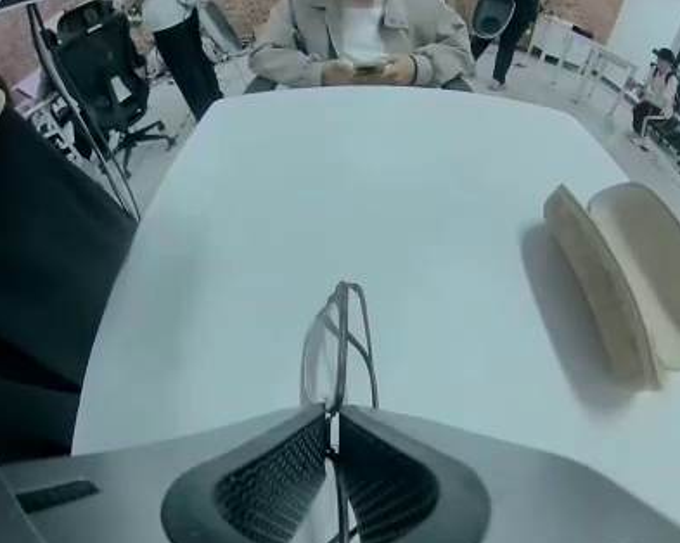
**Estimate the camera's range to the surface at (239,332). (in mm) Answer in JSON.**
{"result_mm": 160}

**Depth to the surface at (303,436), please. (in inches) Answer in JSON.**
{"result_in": 3.3}

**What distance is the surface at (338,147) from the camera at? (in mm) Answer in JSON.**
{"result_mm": 264}

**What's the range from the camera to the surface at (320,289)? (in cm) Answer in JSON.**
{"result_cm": 17.6}

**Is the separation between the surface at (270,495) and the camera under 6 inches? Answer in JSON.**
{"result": true}

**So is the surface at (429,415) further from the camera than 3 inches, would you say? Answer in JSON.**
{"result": true}

